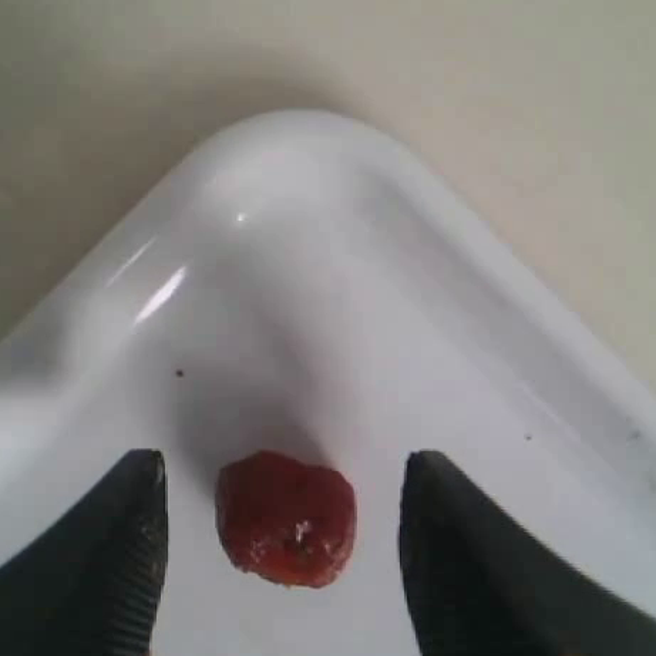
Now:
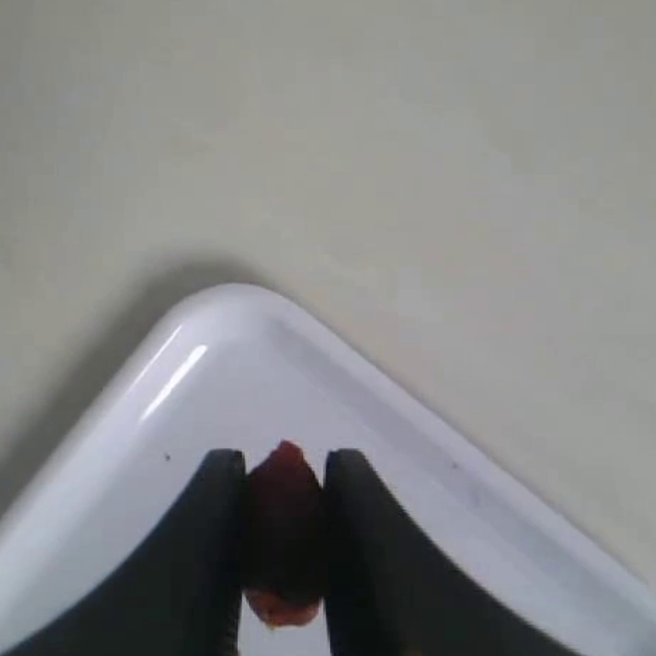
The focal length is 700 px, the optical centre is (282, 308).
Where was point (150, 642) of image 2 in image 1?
on the gripper
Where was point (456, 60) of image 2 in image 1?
out of view
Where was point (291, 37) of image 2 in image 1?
out of view
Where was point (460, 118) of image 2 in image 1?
out of view
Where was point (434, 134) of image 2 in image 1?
out of view
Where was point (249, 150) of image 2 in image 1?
out of view
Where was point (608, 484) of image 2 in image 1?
out of view
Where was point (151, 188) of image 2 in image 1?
out of view
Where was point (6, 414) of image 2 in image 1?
out of view
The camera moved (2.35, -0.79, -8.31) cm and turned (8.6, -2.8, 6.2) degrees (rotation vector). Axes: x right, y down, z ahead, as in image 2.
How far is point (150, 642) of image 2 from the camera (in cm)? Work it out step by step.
In image 1: it moves with the camera, so can't triangulate
Estimated depth ≈ 6.5 cm
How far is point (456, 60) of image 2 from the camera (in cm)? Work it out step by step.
In image 1: out of view, so can't triangulate
Estimated depth ≈ 22.8 cm
